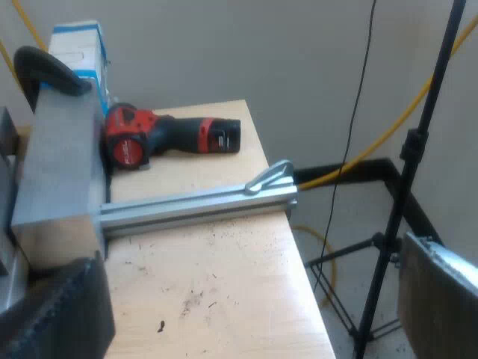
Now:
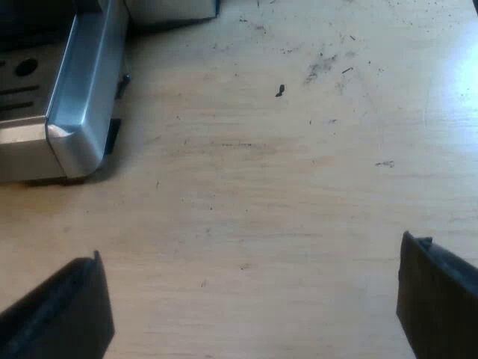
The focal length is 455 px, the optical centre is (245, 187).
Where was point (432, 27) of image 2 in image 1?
[269, 265]
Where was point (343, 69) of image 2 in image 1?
[209, 304]
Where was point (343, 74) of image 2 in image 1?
[209, 308]
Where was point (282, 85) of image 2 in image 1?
[163, 321]
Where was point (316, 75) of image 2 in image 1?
[189, 310]
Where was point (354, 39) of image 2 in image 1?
[215, 277]
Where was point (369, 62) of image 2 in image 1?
[227, 296]
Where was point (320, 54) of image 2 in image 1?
[191, 291]
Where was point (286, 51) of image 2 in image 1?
[164, 290]
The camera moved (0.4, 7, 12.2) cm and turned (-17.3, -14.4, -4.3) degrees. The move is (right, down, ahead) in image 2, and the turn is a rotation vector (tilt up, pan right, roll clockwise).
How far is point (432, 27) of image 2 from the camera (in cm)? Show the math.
Match in image 1: (269, 265)
Lens distortion: small
Corrected for the turn = (269, 265) rotated by (17.3, 14.4, 4.3) degrees = (387, 132)
Parallax in y = 132 - 27 = 105 px
Pixels from centre = 132 - 187 = -55 px
Depth = (focal length * move down - pixels from centre * move ahead) / parallax = (455 * 7 - (-55) * 12.2) / 105 = (3185 - (-671)) / 105 = 3856 / 105 = 36.7 cm
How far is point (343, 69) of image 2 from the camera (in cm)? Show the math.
Match in image 1: (209, 304)
Lens distortion: small
Corrected for the turn = (209, 304) rotated by (17.3, 14.4, 4.3) degrees = (321, 165)
Parallax in y = 165 - 69 = 96 px
Pixels from centre = 165 - 187 = -22 px
Depth = (focal length * move down - pixels from centre * move ahead) / parallax = (455 * 7 - (-22) * 12.2) / 96 = (3185 - (-268.4)) / 96 = 3453.4 / 96 = 36.0 cm
